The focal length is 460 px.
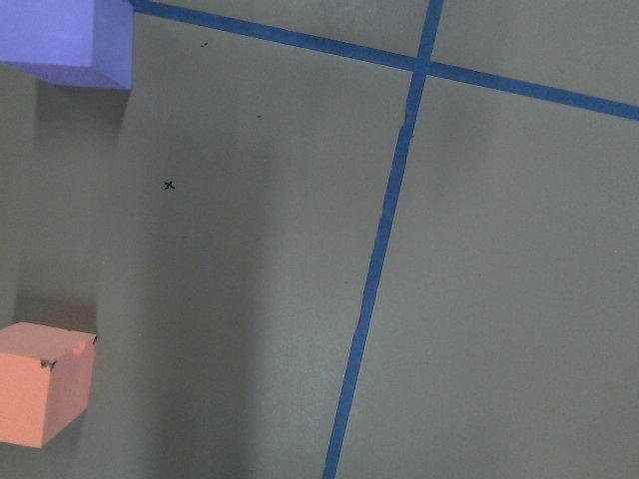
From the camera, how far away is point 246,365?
1.180 feet

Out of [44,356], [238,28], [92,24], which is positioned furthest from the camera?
[238,28]

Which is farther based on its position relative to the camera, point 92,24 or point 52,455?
point 52,455

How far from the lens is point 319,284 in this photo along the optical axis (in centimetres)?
35.5

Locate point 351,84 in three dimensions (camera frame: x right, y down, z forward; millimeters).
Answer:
(23, -114, 342)

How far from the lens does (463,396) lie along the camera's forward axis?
1.192 ft

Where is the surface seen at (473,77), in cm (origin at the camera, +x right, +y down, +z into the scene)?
(11.3, -11.9, 34.2)

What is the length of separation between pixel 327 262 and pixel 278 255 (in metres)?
0.039

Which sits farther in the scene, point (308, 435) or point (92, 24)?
point (308, 435)

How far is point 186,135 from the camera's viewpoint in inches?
13.55

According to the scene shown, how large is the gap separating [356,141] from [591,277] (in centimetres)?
21.0

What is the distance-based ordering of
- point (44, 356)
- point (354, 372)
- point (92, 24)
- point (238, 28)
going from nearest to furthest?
point (92, 24)
point (44, 356)
point (238, 28)
point (354, 372)

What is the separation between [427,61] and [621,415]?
0.317 metres

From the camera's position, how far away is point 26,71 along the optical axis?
30.1 centimetres

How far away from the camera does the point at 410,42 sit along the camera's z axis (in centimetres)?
34.0

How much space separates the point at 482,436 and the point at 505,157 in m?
0.220

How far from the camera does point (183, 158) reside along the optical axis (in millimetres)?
346

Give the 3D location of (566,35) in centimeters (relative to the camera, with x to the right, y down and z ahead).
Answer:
(18.2, -15.0, 34.0)

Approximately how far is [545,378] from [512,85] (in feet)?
0.747

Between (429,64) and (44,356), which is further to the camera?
(429,64)

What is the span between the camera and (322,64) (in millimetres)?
341

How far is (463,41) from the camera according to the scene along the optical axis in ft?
1.116

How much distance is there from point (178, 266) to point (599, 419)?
353 millimetres
